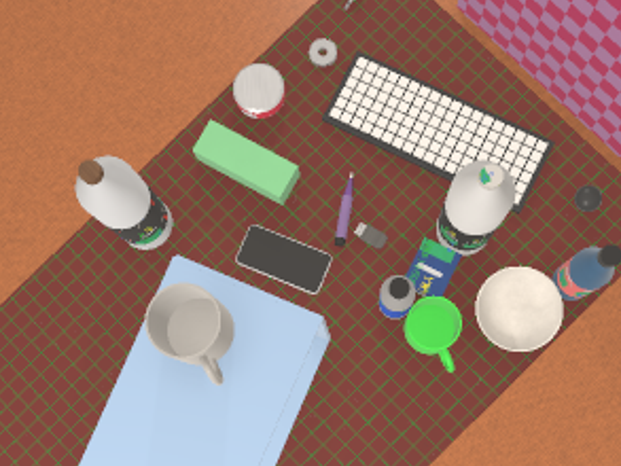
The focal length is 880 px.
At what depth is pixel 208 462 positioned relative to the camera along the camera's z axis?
1.100 m

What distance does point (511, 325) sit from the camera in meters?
1.396

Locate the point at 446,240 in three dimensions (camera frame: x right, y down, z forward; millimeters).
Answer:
(213, 12, 1386)

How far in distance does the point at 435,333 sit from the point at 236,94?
0.508 m

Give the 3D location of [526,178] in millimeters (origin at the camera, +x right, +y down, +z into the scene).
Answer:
(348, -86, 1432)

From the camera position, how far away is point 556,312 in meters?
1.378

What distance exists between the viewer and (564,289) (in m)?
1.352

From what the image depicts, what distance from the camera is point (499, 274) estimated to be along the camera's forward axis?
1389 mm

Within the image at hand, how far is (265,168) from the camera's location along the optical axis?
142.4cm

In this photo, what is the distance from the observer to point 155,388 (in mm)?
1124

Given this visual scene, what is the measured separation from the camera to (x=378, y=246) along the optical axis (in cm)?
143.1

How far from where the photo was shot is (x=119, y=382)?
44.41 inches

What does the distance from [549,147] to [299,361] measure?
0.596 meters

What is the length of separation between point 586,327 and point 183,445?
4.175ft

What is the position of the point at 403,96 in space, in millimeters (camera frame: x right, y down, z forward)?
(153, -222, 1473)
